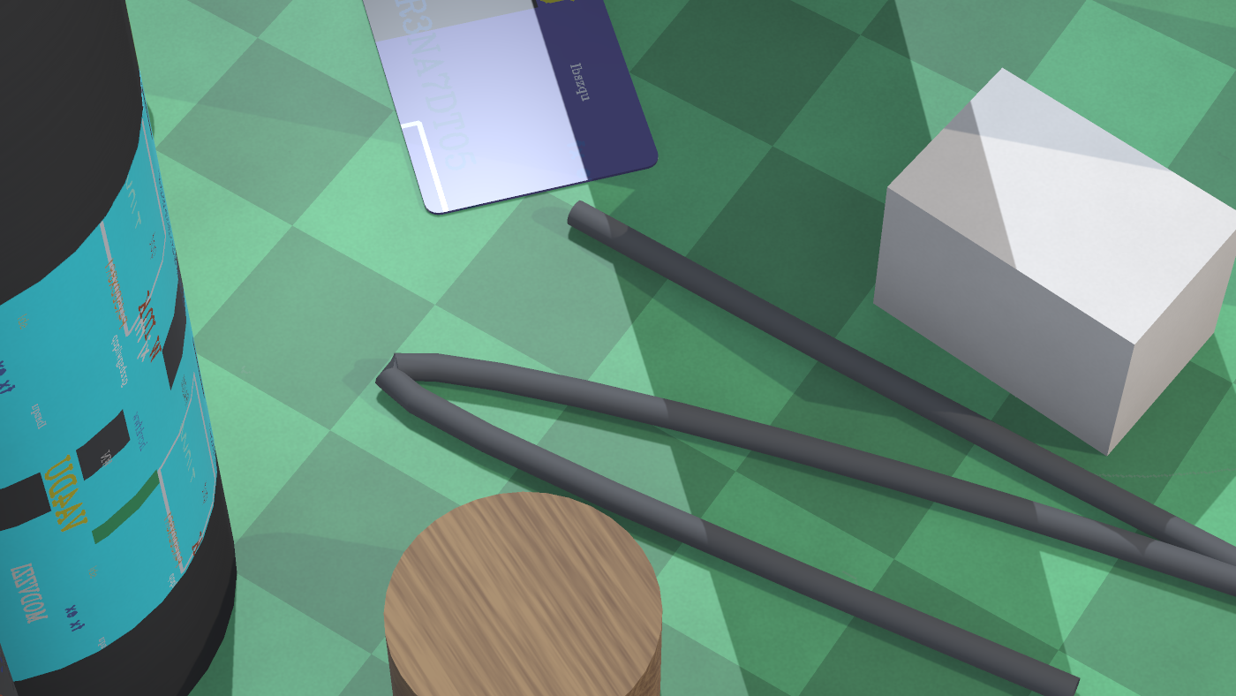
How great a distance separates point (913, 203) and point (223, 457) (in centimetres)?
15.4

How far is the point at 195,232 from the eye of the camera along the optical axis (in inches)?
27.35

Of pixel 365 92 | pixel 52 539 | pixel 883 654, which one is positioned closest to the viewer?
pixel 52 539

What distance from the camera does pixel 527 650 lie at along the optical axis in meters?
0.600

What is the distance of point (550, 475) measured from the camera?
0.654m

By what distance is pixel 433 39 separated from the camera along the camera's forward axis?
724 mm

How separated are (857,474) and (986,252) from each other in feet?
0.179

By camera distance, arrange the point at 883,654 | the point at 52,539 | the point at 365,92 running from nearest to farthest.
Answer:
1. the point at 52,539
2. the point at 883,654
3. the point at 365,92

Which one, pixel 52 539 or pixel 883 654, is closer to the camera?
pixel 52 539

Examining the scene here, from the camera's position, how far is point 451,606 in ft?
1.985

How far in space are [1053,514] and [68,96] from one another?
0.254 metres

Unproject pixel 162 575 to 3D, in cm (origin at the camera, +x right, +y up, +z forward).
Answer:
(-8.6, -4.3, 59.2)

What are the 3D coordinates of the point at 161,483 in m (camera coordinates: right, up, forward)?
(-0.083, -0.025, 0.572)

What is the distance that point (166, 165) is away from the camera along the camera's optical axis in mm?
705

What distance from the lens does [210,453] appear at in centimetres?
60.4

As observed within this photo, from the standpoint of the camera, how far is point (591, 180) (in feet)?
2.304

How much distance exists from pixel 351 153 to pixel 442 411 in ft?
0.251

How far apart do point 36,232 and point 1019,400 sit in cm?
25.4

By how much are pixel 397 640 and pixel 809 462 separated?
0.105m

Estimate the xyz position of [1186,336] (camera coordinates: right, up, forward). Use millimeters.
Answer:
(120, 3, 660)

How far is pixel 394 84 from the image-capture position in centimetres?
71.7
